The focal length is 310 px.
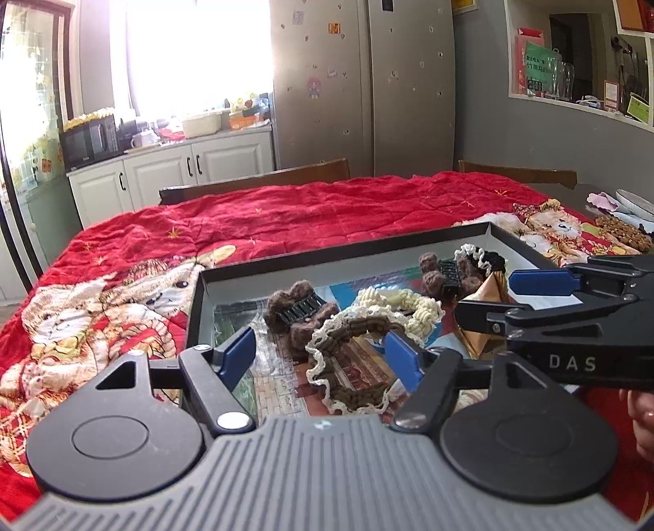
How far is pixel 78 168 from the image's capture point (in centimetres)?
139.2

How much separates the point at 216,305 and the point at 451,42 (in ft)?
5.348

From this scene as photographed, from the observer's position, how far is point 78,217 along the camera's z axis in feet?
5.147

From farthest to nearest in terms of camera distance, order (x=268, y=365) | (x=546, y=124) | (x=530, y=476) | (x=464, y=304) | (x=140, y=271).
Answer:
(x=546, y=124) → (x=140, y=271) → (x=268, y=365) → (x=464, y=304) → (x=530, y=476)

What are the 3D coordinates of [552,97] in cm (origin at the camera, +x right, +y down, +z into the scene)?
(92.2, -65.5, 83.4)

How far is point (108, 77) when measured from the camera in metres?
1.441

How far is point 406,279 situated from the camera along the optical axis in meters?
0.284

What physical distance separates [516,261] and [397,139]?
123.2 cm

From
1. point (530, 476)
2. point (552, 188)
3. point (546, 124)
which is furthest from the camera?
point (546, 124)

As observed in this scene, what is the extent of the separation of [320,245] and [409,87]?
4.149 ft

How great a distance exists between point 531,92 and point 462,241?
1.126 meters

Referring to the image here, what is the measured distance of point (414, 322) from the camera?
21.1 centimetres

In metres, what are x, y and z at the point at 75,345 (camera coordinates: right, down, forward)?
(-0.245, 0.084, 0.216)

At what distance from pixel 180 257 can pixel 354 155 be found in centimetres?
116.3

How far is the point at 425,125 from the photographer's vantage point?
1348 millimetres

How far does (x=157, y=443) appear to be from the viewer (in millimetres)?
47

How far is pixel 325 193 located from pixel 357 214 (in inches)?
4.21

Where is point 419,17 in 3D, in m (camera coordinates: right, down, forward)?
(0.459, -1.169, 1.066)

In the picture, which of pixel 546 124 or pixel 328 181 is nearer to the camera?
pixel 328 181

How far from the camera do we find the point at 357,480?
0.139 ft

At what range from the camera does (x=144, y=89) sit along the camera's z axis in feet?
5.414

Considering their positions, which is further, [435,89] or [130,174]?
[130,174]
